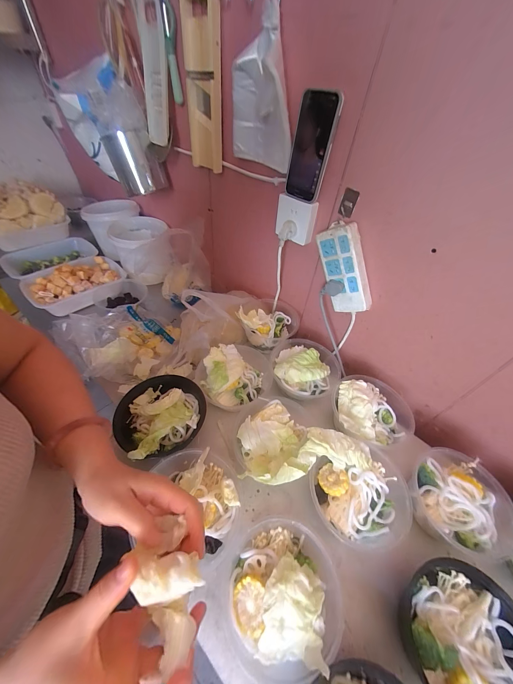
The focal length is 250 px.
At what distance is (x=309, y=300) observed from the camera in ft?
2.220

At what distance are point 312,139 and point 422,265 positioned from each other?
325 millimetres

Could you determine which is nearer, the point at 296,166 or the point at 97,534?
the point at 97,534

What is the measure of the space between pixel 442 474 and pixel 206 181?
36.99 inches

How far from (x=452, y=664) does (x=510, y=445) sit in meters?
0.389

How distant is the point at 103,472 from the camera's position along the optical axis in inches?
10.29

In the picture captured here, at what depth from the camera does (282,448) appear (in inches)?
18.43

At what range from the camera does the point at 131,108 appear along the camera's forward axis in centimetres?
68.3

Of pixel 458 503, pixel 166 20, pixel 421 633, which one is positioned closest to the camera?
pixel 421 633

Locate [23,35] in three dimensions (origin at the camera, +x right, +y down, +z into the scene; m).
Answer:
(-0.973, -1.281, 1.044)

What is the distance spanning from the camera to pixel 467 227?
15.80 inches

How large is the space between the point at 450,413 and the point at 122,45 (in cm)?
129.4

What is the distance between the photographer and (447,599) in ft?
1.175

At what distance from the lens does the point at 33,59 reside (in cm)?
119.1

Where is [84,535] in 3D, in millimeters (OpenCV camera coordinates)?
(-238, 268, 345)

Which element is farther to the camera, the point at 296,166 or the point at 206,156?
the point at 206,156

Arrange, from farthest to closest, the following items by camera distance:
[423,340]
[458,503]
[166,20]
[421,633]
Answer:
[166,20] > [423,340] > [458,503] > [421,633]

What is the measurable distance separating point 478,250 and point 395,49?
1.064 ft

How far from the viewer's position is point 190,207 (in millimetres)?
912

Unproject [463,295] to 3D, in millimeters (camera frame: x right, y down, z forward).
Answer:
(371, -84, 448)

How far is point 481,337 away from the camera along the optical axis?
450 mm

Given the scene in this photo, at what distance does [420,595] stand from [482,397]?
0.359 m

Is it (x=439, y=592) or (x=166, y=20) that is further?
(x=166, y=20)
